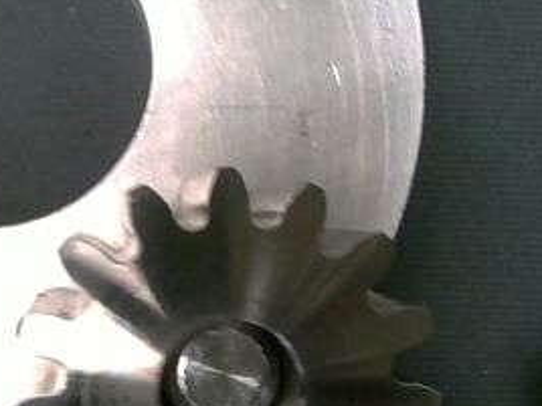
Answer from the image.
Question: Range to the round silver plate at column 314, row 25? No need to be exact. Spell it out.
Answer: Five inches.

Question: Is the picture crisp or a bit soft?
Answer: It's a bit soft and grainy, with some bright glare on the metal.

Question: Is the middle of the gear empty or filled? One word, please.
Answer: Filled

Question: Estimate depth: the point at column 223, row 390. No need to be exact. Spell it out.
Answer: Three inches.

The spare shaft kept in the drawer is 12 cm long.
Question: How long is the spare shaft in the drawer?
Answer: 12 cm long

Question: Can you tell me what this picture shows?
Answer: A metal gear with rounded teeth sits over a flat, curved silver metal plate, with a dark surface behind them.

